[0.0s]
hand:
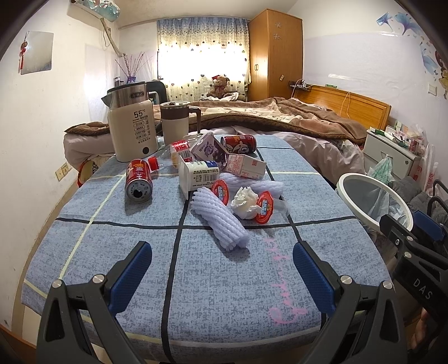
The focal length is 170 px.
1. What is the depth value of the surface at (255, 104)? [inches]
72
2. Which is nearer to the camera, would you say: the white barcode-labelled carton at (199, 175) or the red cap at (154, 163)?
white barcode-labelled carton
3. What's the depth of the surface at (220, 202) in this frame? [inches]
9
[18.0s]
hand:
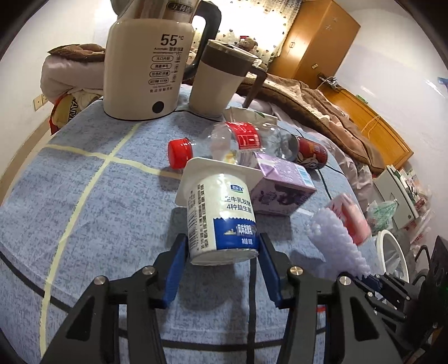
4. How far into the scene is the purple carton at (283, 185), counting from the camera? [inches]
6
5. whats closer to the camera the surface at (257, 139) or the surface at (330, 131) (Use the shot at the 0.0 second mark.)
surface at (257, 139)
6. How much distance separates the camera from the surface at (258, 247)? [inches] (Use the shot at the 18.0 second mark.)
4
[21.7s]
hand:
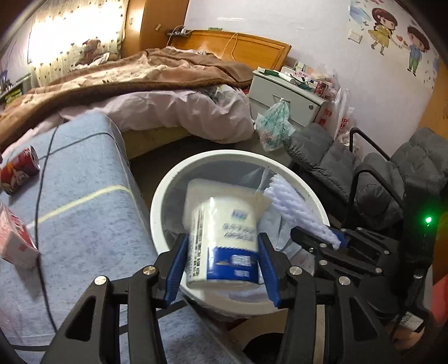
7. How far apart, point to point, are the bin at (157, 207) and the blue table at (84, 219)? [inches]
4
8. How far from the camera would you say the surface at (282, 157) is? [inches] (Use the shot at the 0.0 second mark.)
17
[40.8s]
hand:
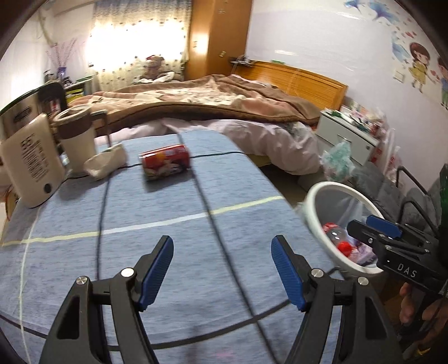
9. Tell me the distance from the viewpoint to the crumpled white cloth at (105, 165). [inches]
10
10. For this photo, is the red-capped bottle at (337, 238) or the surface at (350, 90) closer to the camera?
red-capped bottle at (337, 238)
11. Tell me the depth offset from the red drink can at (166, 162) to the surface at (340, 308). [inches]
-5
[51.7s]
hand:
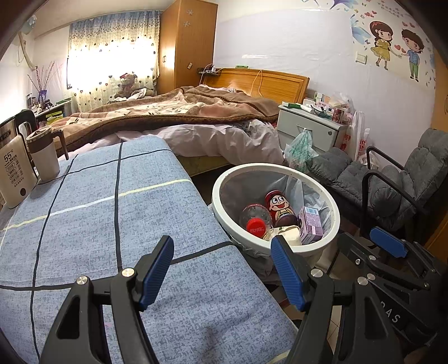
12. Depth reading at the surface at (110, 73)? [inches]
67
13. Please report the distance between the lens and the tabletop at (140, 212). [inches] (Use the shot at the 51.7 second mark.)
9
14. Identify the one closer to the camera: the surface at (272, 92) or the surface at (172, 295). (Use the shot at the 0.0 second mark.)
surface at (172, 295)
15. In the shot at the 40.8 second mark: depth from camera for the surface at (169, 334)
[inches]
5
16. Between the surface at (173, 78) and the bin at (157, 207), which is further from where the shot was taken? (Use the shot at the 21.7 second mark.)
surface at (173, 78)
